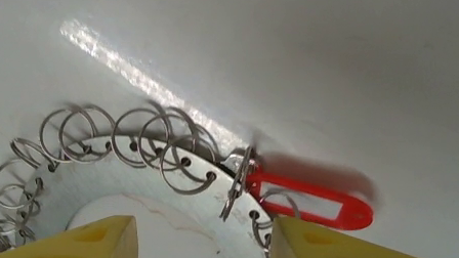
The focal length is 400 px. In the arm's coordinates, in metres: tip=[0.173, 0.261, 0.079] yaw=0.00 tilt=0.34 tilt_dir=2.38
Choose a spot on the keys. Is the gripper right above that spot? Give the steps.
Keys: pixel (361, 216)
Spot straight below the gripper: (246, 138)
Offset right in the picture ≈ 0.044 m
Offset up in the picture ≈ -0.025 m
Picture right, in the arm's axes = (cos(yaw), sin(yaw)) = (cos(0.00), sin(0.00)) = (1.000, 0.000)
Picture up, in the arm's axes = (-sin(yaw), cos(yaw)) = (0.000, 1.000)
Move = offset right × picture right + offset up × picture up = 0.044 × (1.000, 0.000) + (-0.025) × (0.000, 1.000) = (0.044, -0.025) m
New position = tip + move = (0.173, 0.261) + (0.044, -0.025) = (0.217, 0.236) m
Length of the move = √(0.044² + (-0.025)²) = 0.051 m
Lined up (within 0.02 m)? 0.051 ≥ 0.02, so no
